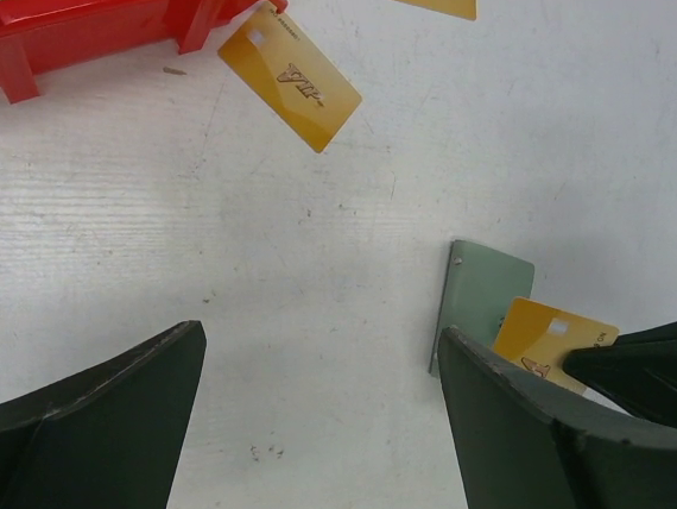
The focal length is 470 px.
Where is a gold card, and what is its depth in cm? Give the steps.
Location: (270, 51)
Opposite edges: (243, 26), (342, 124)
Size in the image = √((342 − 243)² + (124 − 26)²) = 139 px
True size ≈ 8.4 cm
Distance = focal length × true size ÷ size in the image = 470 × 8.4 ÷ 139 = 28.4 cm
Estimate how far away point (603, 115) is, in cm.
43.3
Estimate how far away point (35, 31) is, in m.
0.19
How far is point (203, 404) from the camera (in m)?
0.27
